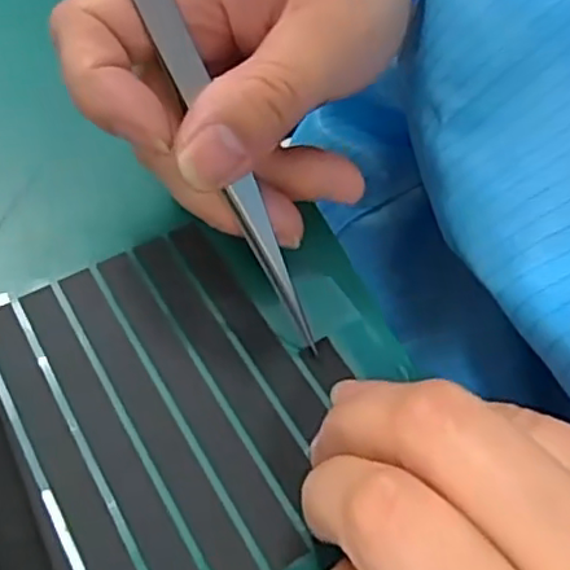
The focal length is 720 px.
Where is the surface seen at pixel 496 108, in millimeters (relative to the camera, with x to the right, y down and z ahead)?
(54, -47, 194)

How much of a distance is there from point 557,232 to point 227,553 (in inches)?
4.18

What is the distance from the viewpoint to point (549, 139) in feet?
0.608

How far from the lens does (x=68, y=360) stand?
195 mm

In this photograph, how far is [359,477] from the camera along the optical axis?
15.0 cm

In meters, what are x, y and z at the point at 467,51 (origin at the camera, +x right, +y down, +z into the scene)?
(0.049, -0.064, 0.197)

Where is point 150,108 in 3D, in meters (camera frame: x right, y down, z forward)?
(-0.032, -0.042, 0.166)

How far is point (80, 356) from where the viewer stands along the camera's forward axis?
0.197 meters

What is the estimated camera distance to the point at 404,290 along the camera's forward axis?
0.278 meters

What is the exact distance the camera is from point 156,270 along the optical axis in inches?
8.35

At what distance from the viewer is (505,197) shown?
7.53 inches

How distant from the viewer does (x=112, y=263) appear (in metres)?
0.211

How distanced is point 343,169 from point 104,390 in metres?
0.090

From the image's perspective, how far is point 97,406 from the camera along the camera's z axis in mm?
192

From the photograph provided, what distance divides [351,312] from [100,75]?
0.324ft

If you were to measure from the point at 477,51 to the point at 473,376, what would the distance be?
0.108 meters
